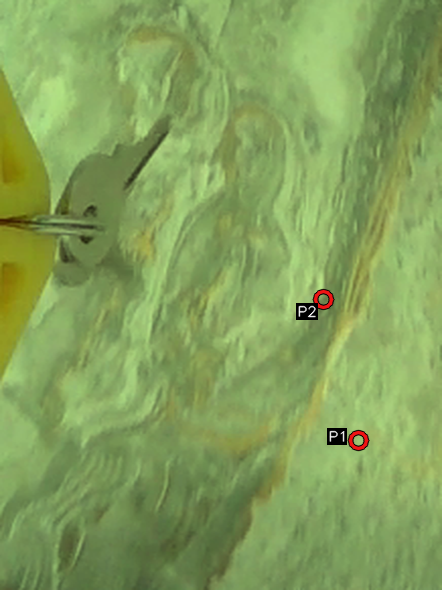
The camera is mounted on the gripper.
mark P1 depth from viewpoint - 182 mm
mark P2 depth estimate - 173 mm
